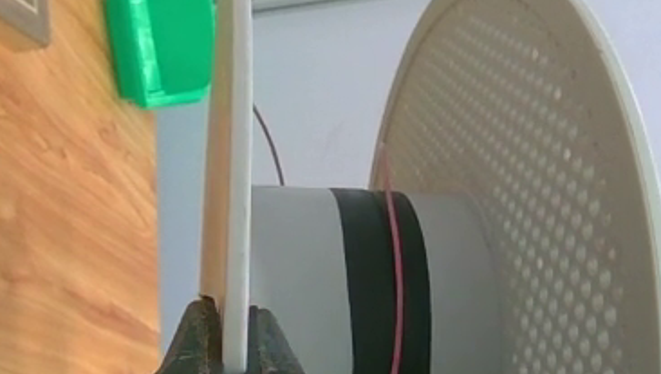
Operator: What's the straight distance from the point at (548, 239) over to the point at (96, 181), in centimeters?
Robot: around 55.9 centimeters
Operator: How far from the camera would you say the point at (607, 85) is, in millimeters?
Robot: around 151 millimeters
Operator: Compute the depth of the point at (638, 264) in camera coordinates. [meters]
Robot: around 0.137 meters
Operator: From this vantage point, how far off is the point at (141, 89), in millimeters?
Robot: around 749 millimeters
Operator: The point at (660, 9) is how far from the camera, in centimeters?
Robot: around 96.3 centimeters
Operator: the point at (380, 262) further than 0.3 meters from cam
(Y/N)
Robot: N
